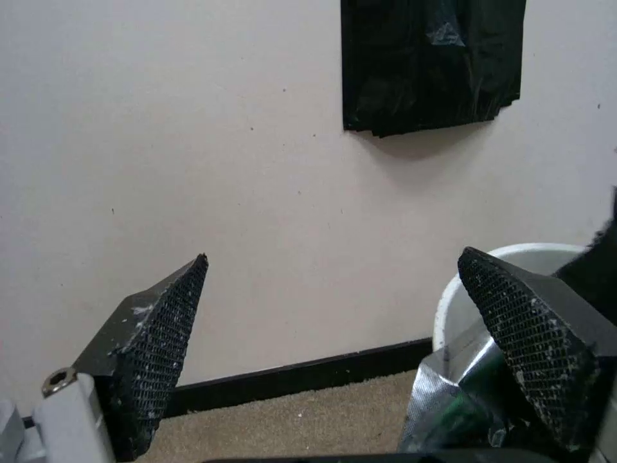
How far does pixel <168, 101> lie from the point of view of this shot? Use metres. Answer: 0.518
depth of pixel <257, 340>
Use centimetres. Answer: 64.1
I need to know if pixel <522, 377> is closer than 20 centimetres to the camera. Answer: yep
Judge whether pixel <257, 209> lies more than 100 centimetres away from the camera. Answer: nope
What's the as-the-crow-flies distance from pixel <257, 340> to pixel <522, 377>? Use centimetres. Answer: 58.9
